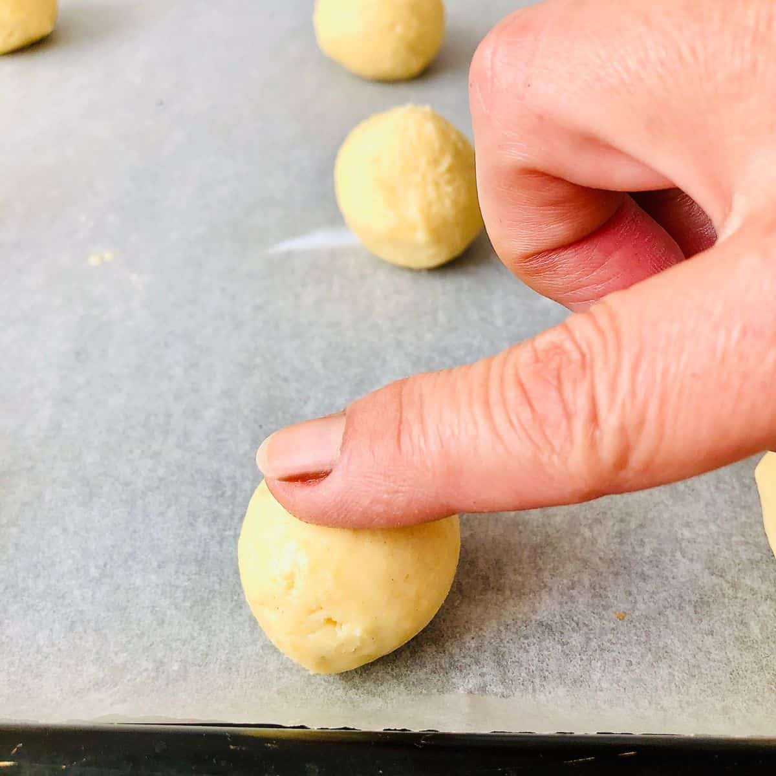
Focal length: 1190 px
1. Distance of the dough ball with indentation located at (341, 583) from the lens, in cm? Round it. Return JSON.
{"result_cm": 15}
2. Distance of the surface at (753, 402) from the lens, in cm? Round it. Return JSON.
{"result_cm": 11}
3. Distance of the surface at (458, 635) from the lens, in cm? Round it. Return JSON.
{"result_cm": 16}
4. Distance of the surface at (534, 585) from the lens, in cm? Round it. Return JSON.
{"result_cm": 16}
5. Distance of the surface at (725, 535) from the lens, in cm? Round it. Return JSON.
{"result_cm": 17}
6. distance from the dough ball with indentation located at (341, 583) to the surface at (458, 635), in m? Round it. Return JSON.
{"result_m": 0.02}
